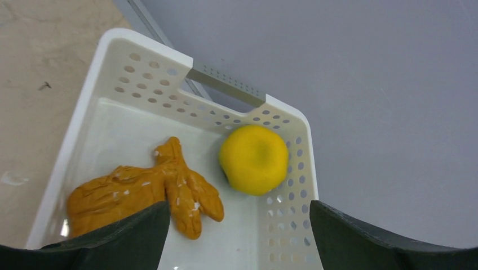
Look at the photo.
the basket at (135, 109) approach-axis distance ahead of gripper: 11 cm
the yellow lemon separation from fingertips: 10 cm
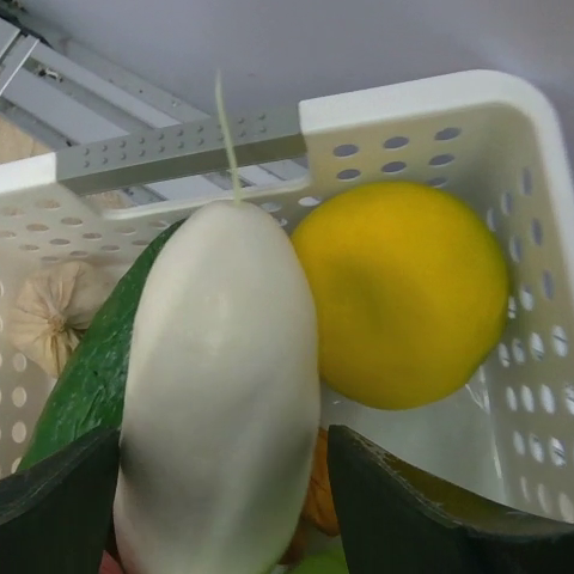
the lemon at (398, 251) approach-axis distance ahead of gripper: 3 cm
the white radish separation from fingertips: 3 cm
